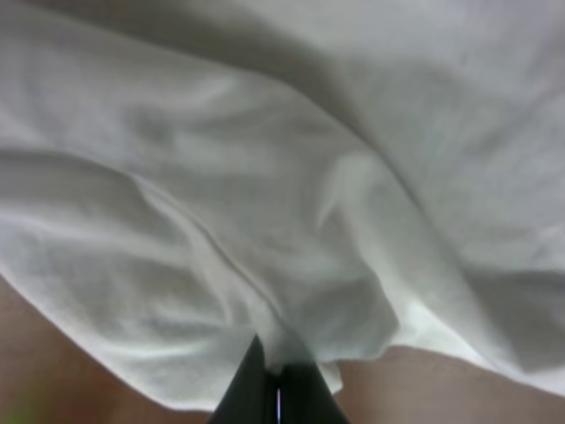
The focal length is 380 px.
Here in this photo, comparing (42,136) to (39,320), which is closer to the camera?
(42,136)

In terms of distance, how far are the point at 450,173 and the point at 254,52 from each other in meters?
0.059

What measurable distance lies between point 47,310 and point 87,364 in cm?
3.6

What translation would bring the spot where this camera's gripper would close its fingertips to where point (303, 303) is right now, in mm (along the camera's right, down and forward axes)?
(7, -7, 17)

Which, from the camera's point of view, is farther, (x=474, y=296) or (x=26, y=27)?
(x=474, y=296)

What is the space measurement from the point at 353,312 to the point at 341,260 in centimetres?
1.8

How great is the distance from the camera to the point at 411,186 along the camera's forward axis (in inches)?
4.09

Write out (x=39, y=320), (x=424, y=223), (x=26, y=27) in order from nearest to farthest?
(x=26, y=27) < (x=424, y=223) < (x=39, y=320)

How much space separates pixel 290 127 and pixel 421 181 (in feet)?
0.128

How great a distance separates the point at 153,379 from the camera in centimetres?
12.8

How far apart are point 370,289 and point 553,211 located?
0.184 feet

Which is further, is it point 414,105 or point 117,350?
point 117,350

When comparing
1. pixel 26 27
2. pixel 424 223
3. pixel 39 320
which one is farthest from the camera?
pixel 39 320

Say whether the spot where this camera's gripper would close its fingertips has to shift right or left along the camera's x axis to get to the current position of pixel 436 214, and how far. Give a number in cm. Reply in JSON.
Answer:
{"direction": "right", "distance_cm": 4.4}

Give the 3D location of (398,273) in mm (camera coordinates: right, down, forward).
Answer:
(34, 18, 112)

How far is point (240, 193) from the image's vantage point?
0.333 feet

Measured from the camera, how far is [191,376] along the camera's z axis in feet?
0.414

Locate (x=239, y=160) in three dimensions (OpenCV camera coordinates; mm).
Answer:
(-11, -13, 98)

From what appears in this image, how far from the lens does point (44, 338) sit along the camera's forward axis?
133 millimetres

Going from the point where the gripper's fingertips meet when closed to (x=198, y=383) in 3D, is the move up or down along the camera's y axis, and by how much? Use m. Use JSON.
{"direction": "down", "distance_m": 0.023}

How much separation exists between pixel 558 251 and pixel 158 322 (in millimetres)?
123

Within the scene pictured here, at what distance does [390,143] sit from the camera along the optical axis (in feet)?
0.323

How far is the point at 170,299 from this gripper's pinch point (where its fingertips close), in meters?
0.038

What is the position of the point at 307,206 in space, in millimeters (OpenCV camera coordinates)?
(7, -1, 102)

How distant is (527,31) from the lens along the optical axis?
0.084 metres

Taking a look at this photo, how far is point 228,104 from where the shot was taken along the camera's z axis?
0.091 m

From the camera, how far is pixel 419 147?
99 mm
